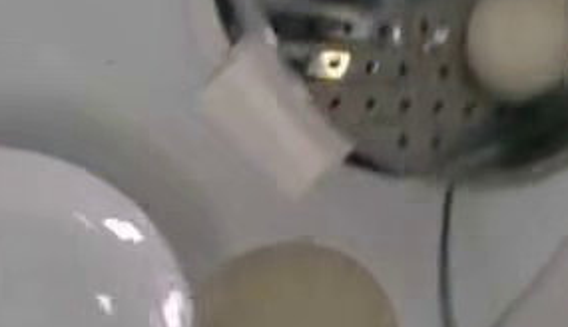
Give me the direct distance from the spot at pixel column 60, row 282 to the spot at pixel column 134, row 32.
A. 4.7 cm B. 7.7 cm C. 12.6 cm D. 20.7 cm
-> D
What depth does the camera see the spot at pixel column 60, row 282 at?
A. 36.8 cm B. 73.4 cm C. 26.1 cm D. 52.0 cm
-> D
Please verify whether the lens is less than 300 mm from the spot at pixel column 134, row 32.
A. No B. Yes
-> A
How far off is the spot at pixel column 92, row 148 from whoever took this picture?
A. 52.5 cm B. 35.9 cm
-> A
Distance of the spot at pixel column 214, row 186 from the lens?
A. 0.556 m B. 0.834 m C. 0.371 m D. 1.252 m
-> A
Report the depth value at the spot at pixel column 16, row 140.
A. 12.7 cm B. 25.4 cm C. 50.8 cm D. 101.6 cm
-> C
